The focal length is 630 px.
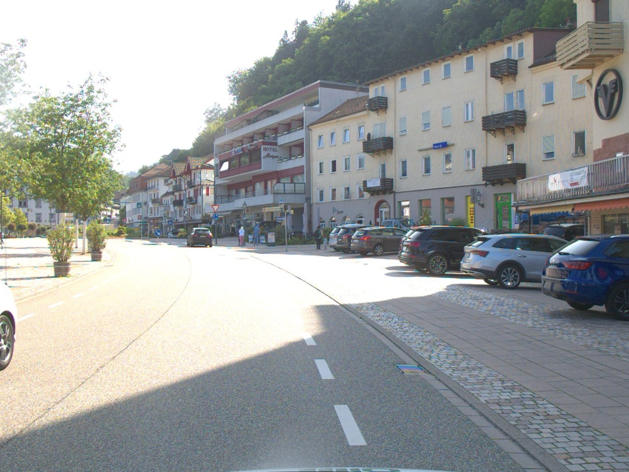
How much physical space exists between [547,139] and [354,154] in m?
23.2

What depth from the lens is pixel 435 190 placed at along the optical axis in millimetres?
54154

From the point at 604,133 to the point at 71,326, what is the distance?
21267mm

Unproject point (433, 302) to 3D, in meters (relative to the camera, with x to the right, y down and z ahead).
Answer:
(2.61, 1.39, 13.95)

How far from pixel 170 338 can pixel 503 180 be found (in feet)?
139

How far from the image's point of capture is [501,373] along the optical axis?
696cm

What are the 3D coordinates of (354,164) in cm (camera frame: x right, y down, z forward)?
(401, -688, 6421)

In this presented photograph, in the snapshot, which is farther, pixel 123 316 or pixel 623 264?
pixel 123 316

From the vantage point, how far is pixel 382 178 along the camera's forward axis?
58.6m

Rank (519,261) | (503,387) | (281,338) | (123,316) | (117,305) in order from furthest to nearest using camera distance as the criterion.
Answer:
(519,261) → (117,305) → (123,316) → (281,338) → (503,387)

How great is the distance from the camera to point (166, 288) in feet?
58.0

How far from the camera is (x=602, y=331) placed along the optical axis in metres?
9.59

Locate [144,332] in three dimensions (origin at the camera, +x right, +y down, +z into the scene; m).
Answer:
(-2.63, 1.43, 9.87)

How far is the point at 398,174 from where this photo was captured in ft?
191

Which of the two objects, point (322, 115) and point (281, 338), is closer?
point (281, 338)

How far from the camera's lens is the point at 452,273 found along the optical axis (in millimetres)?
23994

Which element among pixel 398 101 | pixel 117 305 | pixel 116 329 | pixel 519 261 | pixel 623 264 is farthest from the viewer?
pixel 398 101

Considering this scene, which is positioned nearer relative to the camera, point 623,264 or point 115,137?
point 623,264

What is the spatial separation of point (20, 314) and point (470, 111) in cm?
4721

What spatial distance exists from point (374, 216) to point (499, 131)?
1657 centimetres

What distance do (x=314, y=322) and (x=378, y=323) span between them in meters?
1.14

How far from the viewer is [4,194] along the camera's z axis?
17.9 m

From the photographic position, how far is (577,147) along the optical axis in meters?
43.7
